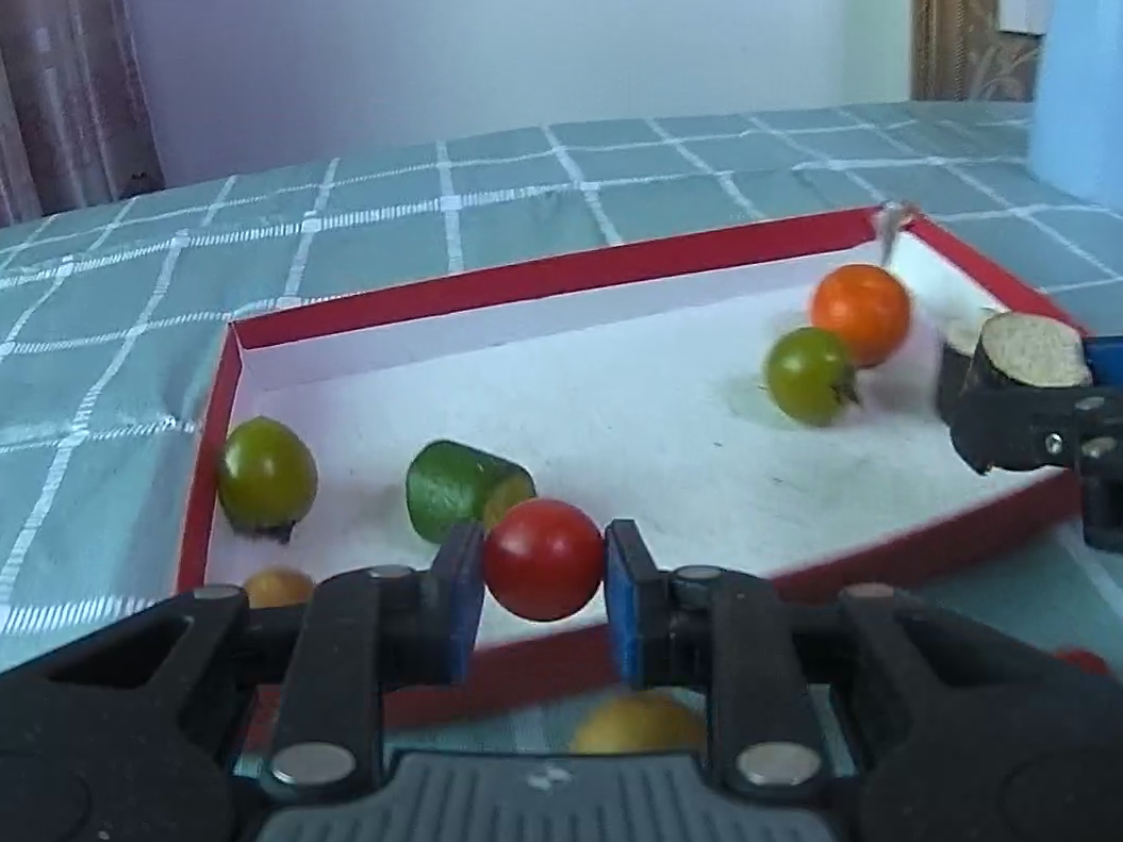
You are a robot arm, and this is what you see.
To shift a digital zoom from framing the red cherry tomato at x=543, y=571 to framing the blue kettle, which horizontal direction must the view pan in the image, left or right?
Right.
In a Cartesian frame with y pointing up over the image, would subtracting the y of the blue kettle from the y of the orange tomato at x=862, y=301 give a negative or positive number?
Negative.
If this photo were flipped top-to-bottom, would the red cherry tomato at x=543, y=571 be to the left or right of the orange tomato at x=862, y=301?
Left.
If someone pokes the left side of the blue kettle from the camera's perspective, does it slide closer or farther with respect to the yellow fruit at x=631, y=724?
Farther.
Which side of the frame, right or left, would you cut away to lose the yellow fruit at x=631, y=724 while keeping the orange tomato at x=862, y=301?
Left.
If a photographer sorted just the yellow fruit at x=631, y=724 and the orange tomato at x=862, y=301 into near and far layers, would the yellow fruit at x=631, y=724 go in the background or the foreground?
The foreground.
